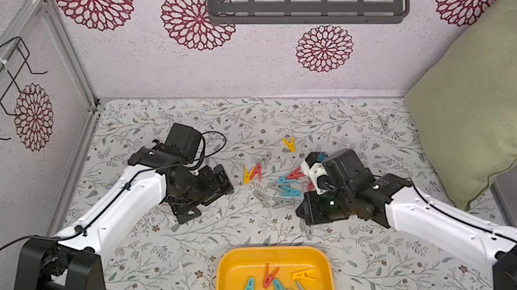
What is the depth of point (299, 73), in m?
1.226
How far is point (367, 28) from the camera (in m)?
1.104
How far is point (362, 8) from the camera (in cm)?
95.4
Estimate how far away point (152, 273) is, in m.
0.886
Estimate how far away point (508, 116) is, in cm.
85.6
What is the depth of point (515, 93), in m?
0.847
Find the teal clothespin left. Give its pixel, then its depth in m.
(250, 286), 0.853 m
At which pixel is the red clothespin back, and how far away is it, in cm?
(270, 275), 87.3 cm
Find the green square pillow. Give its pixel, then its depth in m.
(503, 91), 0.873 m
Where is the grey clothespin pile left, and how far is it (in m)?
(267, 198), 1.002 m
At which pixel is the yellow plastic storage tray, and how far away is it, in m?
(257, 287), 0.865 m
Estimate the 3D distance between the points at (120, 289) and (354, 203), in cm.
56.5
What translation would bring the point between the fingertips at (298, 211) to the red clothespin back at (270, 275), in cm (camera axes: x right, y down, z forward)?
-6.0, 14.5, 0.6
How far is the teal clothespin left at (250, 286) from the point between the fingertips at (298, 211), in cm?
19.3
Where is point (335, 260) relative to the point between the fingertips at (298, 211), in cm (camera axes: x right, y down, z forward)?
9.1, 12.3, 4.3
